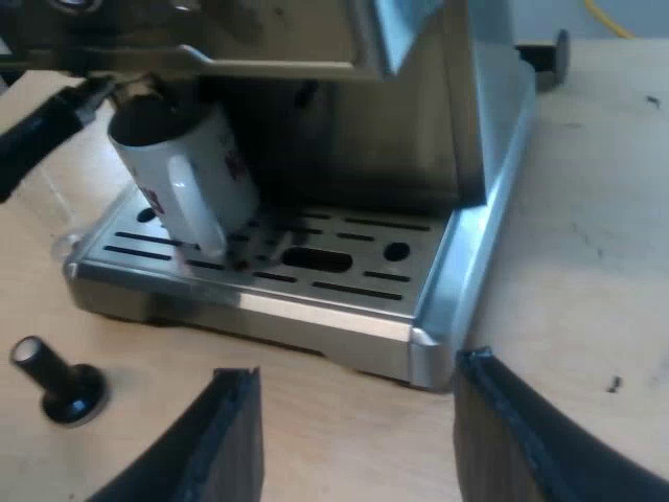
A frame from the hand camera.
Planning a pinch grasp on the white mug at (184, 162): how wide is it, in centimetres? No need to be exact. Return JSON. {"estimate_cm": 7}
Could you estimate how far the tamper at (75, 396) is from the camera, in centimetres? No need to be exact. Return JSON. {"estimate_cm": 47}
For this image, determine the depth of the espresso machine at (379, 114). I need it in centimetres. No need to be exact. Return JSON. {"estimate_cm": 43}
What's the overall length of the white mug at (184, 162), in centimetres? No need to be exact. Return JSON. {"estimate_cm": 11}
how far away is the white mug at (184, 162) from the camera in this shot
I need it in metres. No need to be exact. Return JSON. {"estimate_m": 0.43}
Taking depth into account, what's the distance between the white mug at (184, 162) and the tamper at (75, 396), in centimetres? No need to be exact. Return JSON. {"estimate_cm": 19}
